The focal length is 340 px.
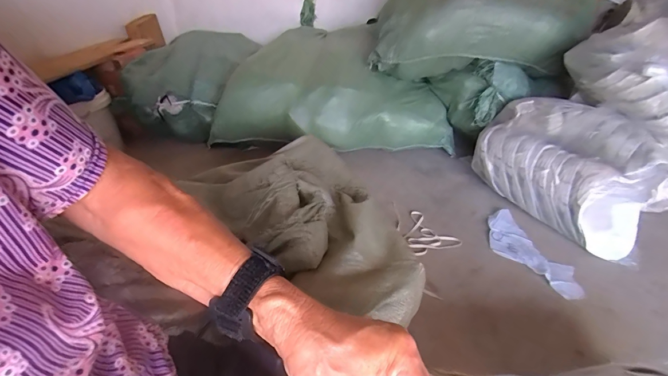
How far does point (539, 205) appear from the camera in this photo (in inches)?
36.65

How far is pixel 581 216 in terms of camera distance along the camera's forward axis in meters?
0.824

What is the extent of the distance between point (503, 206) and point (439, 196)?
0.200 m

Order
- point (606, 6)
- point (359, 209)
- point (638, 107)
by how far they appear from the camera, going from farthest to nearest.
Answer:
point (606, 6)
point (638, 107)
point (359, 209)

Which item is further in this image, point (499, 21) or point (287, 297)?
point (499, 21)

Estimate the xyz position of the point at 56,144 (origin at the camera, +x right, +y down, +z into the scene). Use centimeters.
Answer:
(-17.3, -2.7, 21.1)

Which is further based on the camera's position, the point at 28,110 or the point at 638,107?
the point at 638,107

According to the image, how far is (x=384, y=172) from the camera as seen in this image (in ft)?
4.355

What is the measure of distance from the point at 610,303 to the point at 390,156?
86.0cm

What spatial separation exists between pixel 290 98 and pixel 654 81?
1034 mm

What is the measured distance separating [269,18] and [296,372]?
7.479 feet

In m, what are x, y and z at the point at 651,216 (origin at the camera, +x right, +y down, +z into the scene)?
(0.870, 0.079, 0.932)

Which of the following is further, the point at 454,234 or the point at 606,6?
the point at 606,6

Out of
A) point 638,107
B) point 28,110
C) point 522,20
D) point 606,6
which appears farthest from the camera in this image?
point 606,6

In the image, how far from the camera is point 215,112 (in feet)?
4.432

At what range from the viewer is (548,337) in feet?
2.309

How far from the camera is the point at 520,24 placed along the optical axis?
1.085m

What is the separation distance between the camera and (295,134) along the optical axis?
124.8cm

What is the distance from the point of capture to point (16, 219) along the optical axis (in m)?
0.192

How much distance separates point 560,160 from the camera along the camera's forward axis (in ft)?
2.914

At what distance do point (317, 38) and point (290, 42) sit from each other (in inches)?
5.63

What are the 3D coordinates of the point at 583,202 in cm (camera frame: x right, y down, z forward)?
(59.0, 3.5, 80.4)

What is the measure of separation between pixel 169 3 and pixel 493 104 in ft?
6.472
